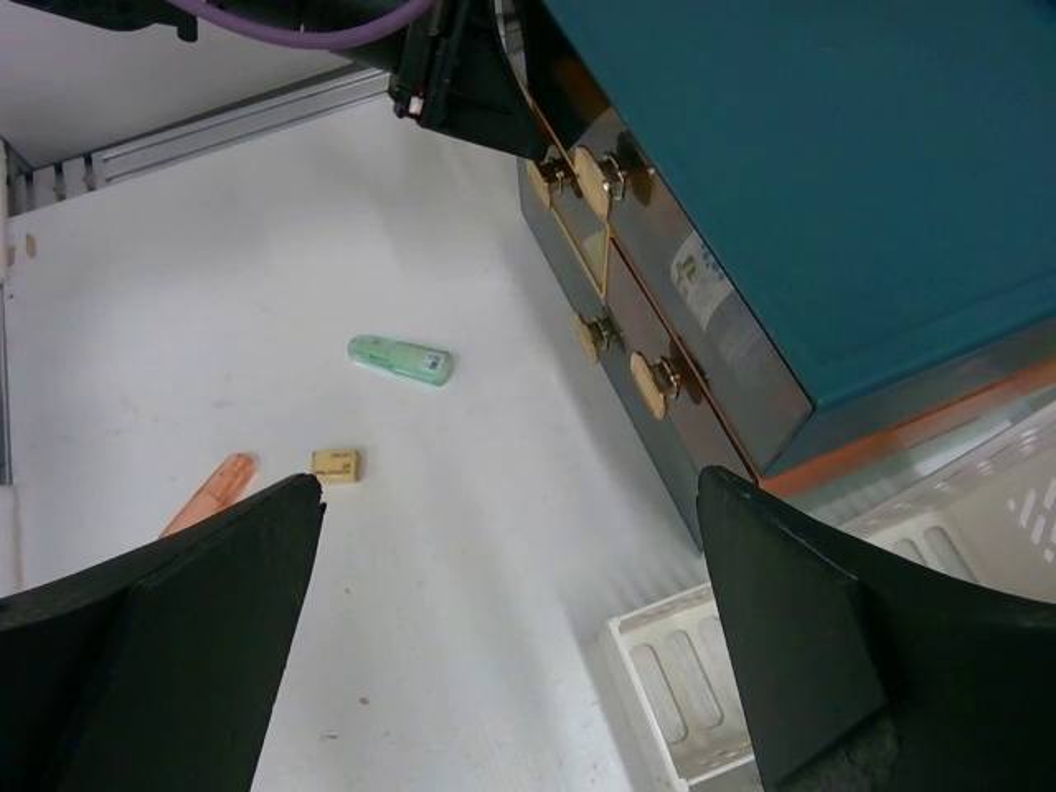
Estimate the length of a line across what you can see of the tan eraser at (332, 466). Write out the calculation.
True span ≈ 3.4 cm
Edge pixels: (312, 466), (358, 466)
Span in pixels = 358 - 312 = 46 px
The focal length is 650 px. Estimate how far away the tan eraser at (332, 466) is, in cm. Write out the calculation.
Distance = focal length * true span / span in pixels = 650 * 3.4 / 46 = 48.0 cm
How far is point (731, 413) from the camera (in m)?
0.300
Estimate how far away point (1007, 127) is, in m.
0.280
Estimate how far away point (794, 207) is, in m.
0.268
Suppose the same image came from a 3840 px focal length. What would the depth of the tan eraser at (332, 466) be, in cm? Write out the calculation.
Distance = focal length * true span / span in pixels = 3840 * 3.4 / 46 = 283.8 cm
